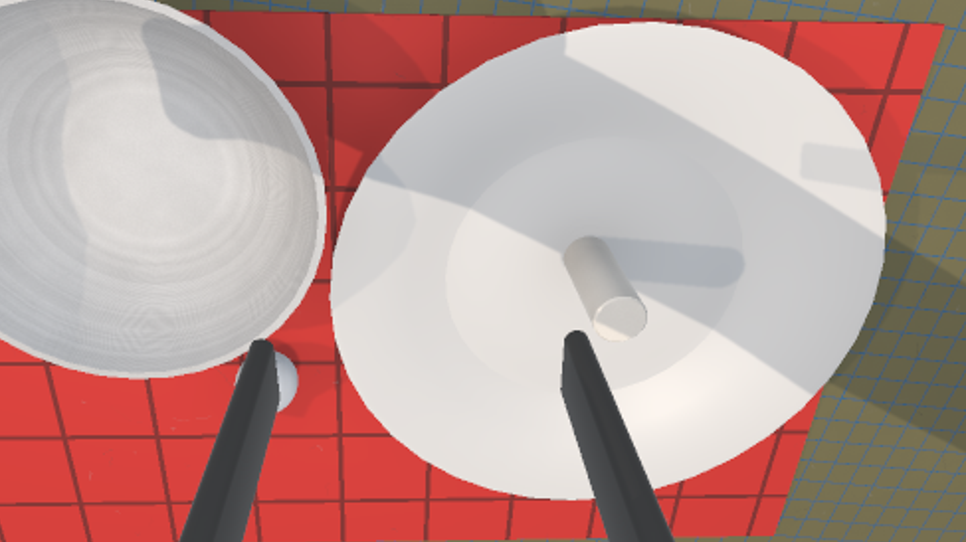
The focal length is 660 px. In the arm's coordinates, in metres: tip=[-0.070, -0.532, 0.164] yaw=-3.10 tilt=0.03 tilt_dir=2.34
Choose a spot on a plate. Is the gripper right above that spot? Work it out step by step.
Plate: pixel (681, 208)
Spot straight below the gripper: (406, 129)
Gap right in the picture ≈ 0.116 m
Gap up in the picture ≈ -0.046 m
Picture right, in the arm's axes = (cos(yaw), sin(yaw)) = (cos(-3.10), sin(-3.10)) = (-0.999, -0.042)
Picture up, in the arm's axes = (-sin(yaw), cos(yaw)) = (0.042, -0.999)
Move = gap right × picture right + gap up × picture up = 0.116 × (-0.999, -0.042) + (-0.046) × (0.042, -0.999) = (-0.118, 0.041) m
Target = tip + move = (-0.070, -0.532) + (-0.118, 0.041) = (-0.188, -0.491) m
Distance to move = √((-0.118)² + 0.041²) = 0.125 m
Lined up (within 0.02 m)? 0.125 ≥ 0.02, so no
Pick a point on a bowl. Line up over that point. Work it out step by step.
Bowl: pixel (103, 182)
Spot straight below the gripper: (406, 129)
Gap right in the picture ≈ -0.123 m
Gap up in the picture ≈ -0.026 m
Picture right, in the arm's axes = (cos(yaw), sin(yaw)) = (cos(-3.10), sin(-3.10)) = (-0.999, -0.042)
Picture up, in the arm's axes = (-sin(yaw), cos(yaw)) = (0.042, -0.999)
Move = gap right × picture right + gap up × picture up = -0.123 × (-0.999, -0.042) + (-0.026) × (0.042, -0.999) = (0.122, 0.031) m
Target = tip + move = (-0.070, -0.532) + (0.122, 0.031) = (0.052, -0.501) m
Distance to move = √(0.122² + 0.031²) = 0.126 m
Already lined up (within 0.02 m)? 0.126 ≥ 0.02, so no
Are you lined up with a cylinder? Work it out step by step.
Cylinder: pixel (604, 289)
Spot straight below the gripper: (406, 129)
Gap right in the picture ≈ 0.072 m
Gap up in the picture ≈ -0.058 m
Picture right, in the arm's axes = (cos(yaw), sin(yaw)) = (cos(-3.10), sin(-3.10)) = (-0.999, -0.042)
Picture up, in the arm's axes = (-sin(yaw), cos(yaw)) = (0.042, -0.999)
Move = gap right × picture right + gap up × picture up = 0.072 × (-0.999, -0.042) + (-0.058) × (0.042, -0.999) = (-0.074, 0.055) m
Target = tip + move = (-0.070, -0.532) + (-0.074, 0.055) = (-0.144, -0.477) m
Distance to move = √((-0.074)² + 0.055²) = 0.092 m
Lined up (within 0.02 m)? 0.092 ≥ 0.02, so no
